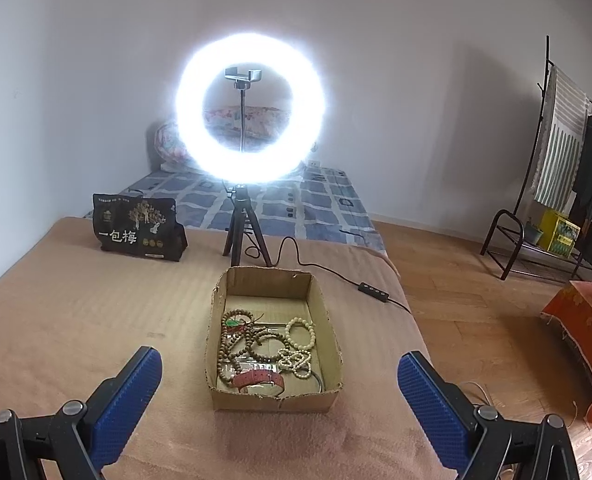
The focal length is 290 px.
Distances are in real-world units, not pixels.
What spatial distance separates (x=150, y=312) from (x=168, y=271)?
0.134 m

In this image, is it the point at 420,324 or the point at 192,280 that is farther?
the point at 420,324

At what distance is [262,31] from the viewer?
1.365 meters

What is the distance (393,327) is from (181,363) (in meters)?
0.390

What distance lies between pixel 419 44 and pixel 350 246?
1.523 meters

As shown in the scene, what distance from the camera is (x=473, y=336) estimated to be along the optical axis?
978 millimetres

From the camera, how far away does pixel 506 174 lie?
1.672 metres

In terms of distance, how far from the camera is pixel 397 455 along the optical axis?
276 mm

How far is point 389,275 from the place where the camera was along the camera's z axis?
0.689 metres

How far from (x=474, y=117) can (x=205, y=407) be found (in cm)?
209.9

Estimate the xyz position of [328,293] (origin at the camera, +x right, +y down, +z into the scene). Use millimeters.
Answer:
(68, 110, 580)

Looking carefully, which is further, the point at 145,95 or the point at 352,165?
the point at 352,165

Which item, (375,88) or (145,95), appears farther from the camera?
(375,88)

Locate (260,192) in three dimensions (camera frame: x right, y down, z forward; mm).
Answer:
(-142, -194, 1139)

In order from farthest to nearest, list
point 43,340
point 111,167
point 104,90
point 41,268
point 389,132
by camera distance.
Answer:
point 389,132 → point 111,167 → point 104,90 → point 41,268 → point 43,340

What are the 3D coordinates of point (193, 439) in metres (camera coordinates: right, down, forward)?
(-0.122, 0.242, 0.267)

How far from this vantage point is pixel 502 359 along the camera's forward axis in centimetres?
86.1

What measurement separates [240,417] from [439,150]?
1.908 meters

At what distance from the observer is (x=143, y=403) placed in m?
0.079

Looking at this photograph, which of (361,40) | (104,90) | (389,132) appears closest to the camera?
(104,90)

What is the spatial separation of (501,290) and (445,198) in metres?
0.764

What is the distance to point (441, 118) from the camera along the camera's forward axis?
1.571m

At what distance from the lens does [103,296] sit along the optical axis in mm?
460
